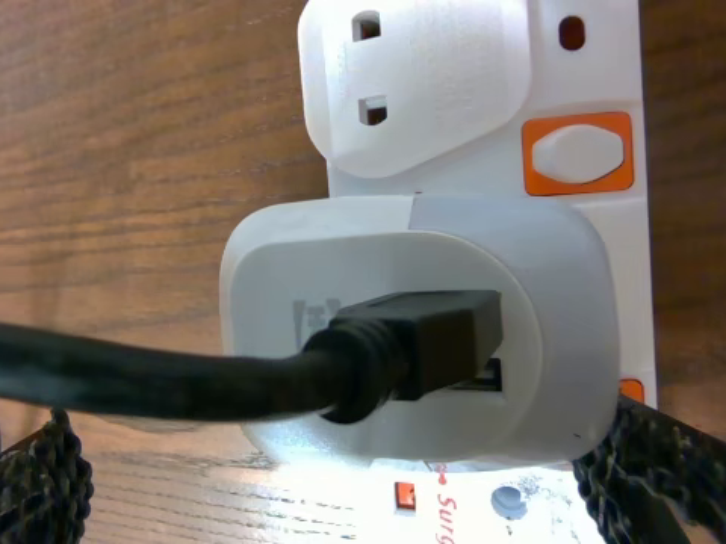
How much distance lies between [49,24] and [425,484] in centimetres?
19.3

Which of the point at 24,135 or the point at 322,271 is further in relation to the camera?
the point at 24,135

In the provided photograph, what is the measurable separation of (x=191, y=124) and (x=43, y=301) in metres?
0.093

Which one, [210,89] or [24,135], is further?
[24,135]

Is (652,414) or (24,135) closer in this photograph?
(652,414)

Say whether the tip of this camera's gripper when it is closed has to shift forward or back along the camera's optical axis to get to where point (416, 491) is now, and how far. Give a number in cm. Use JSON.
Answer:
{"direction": "forward", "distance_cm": 1.9}

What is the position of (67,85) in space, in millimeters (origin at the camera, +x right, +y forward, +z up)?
(-105, 163, 67)

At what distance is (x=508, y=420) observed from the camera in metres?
0.075

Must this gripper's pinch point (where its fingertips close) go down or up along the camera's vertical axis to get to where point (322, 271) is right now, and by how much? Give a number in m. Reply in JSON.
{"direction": "up", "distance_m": 0.035}

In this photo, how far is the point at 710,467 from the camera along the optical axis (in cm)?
7.1

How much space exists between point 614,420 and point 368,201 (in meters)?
0.055

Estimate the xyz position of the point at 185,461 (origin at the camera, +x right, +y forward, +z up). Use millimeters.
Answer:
(-61, 163, -66)

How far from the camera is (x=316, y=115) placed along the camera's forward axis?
10.8 centimetres

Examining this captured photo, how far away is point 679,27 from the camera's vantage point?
0.116 meters

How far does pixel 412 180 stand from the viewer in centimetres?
10.6

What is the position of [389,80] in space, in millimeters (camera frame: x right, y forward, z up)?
(5, 104, 40)

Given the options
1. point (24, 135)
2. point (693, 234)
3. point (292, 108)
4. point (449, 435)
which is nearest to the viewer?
point (449, 435)

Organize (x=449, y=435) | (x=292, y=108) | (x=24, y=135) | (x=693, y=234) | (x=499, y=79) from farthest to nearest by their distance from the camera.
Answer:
(x=24, y=135)
(x=292, y=108)
(x=693, y=234)
(x=499, y=79)
(x=449, y=435)

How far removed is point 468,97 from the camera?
100mm

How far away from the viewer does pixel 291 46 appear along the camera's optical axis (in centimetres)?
14.0

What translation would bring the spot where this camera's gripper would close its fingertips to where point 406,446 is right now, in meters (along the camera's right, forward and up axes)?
(0.017, -0.014, 0.006)

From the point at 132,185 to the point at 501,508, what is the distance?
0.144m

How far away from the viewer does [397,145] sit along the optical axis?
0.105m

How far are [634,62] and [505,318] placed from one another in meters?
0.062

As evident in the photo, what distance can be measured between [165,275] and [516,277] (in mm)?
123

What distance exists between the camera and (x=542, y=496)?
107 millimetres

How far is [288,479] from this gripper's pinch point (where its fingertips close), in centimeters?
6.8
